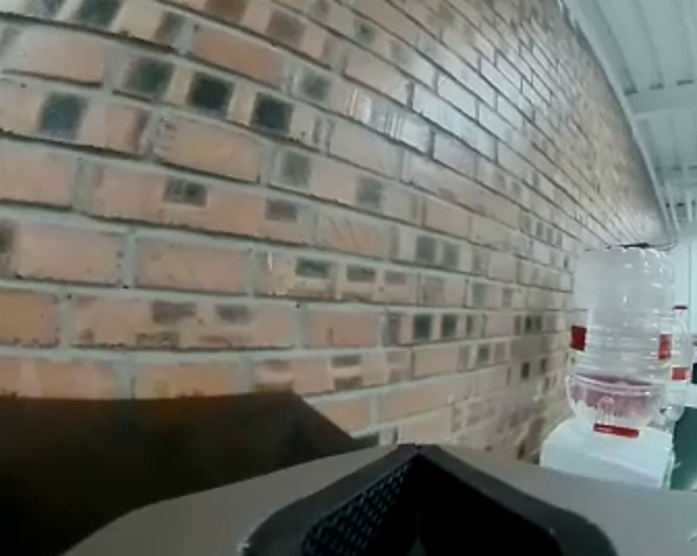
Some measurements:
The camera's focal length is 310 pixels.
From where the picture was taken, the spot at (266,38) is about 330 mm away.
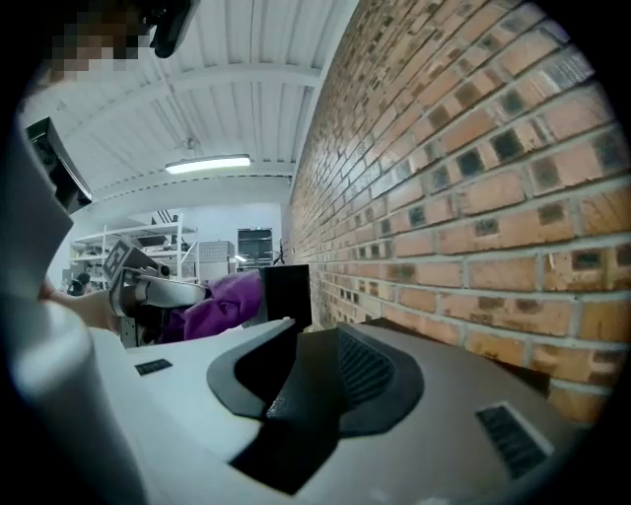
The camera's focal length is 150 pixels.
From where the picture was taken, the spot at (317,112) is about 916 mm away.
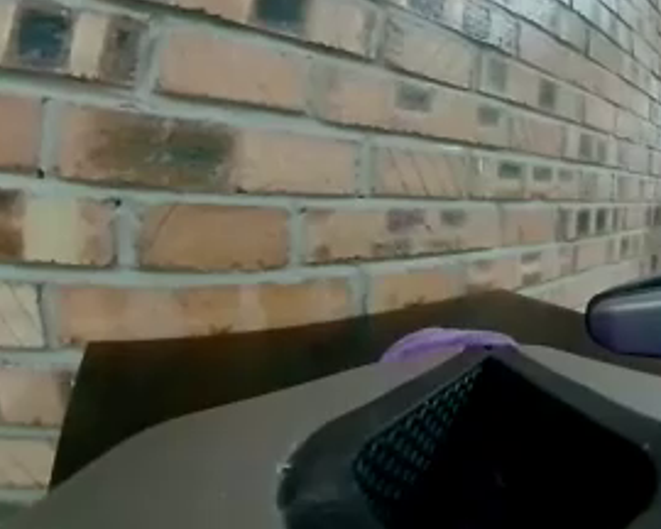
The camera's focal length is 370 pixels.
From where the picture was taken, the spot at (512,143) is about 389 mm away.
